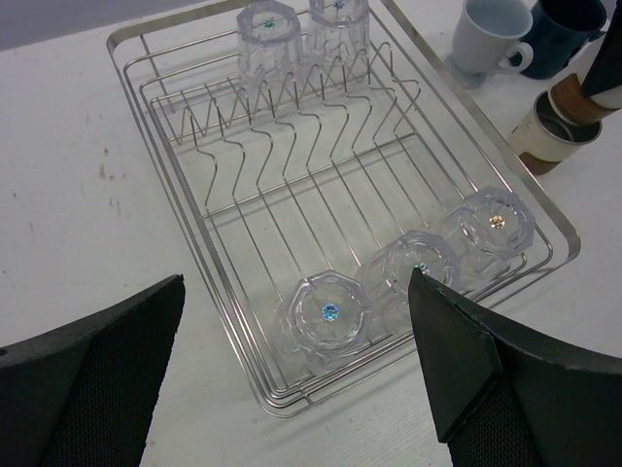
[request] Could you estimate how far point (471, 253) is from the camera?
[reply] 326 mm
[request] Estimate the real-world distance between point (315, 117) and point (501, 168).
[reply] 250 mm
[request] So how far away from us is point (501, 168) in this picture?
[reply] 485 mm
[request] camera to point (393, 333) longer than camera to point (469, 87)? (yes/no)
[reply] no
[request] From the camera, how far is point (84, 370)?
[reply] 85 mm
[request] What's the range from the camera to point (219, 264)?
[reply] 408 mm
